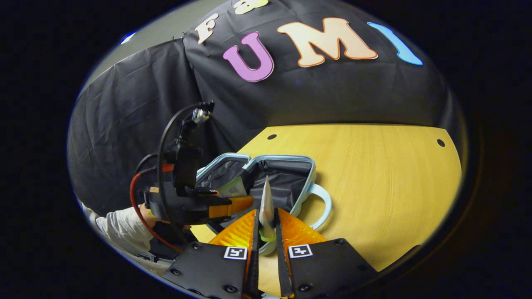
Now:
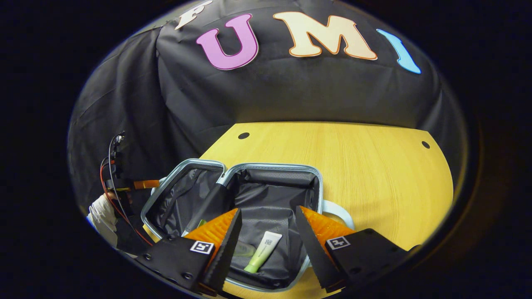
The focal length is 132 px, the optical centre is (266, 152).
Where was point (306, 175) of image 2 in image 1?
[306, 164]
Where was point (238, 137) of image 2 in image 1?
[267, 138]
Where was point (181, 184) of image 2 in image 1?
[217, 172]
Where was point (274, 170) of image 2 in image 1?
[283, 160]
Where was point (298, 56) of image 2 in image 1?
[306, 66]
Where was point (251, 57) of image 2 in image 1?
[270, 71]
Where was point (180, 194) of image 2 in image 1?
[214, 178]
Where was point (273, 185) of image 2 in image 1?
[284, 173]
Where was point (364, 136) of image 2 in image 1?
[375, 135]
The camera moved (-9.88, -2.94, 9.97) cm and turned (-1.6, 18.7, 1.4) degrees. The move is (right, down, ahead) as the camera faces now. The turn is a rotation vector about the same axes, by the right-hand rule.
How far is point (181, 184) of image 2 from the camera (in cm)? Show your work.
Match in image 1: (217, 172)
Lens distortion: too large to triangulate
Estimated depth ≈ 34.4 cm
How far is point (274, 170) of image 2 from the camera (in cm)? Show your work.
Match in image 1: (283, 160)
Lens distortion: small
Corrected for the turn = (283, 160) rotated by (1.6, -18.7, -1.4) degrees = (240, 156)
Parallax in x = 240 - 274 = -34 px
Pixels from centre = 240 - 266 = -26 px
Depth = (focal length · move right - pixels from centre · move ahead) / parallax = (132 · (-9.88) - (-26) · 9.97) / (-34) = (-1304.16 - (-259.22)) / (-34) = -1044.94 / (-34) = 30.7 cm
